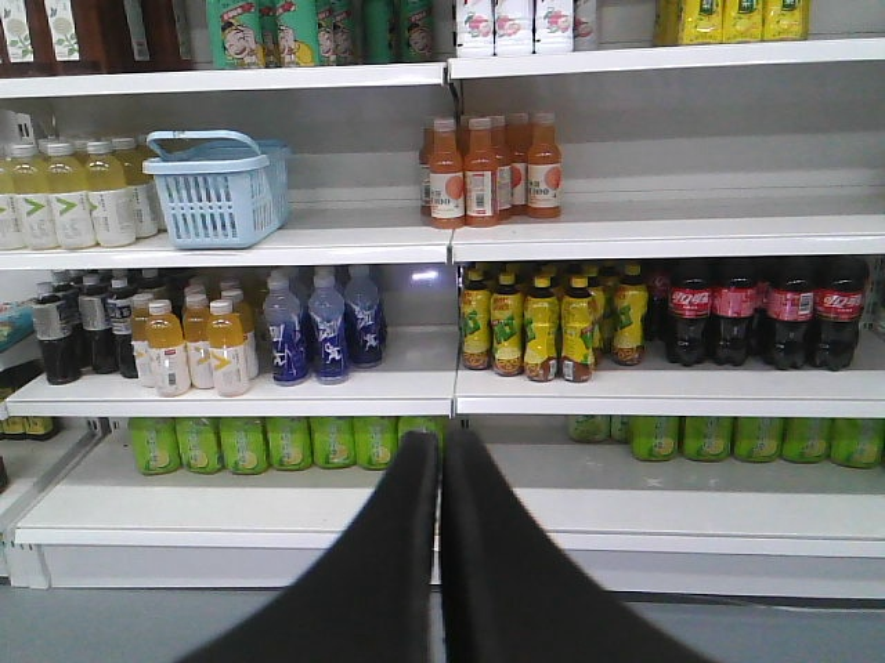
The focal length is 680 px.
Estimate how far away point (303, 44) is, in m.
1.122
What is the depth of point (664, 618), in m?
1.210
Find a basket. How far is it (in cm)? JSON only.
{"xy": [223, 189], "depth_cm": 115.3}
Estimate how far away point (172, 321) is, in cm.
130.6
